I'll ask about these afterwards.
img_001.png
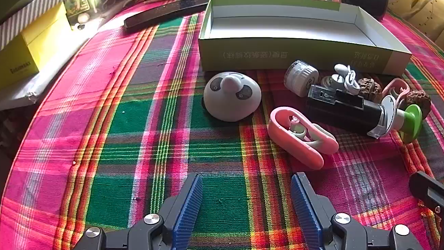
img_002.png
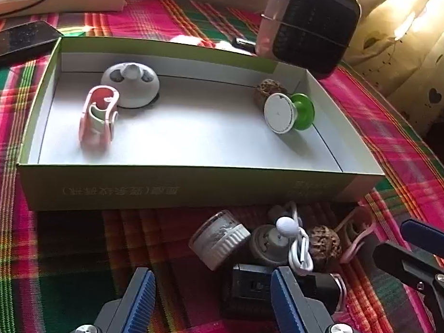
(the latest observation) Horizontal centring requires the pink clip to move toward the right.
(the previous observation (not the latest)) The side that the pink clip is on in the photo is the right.
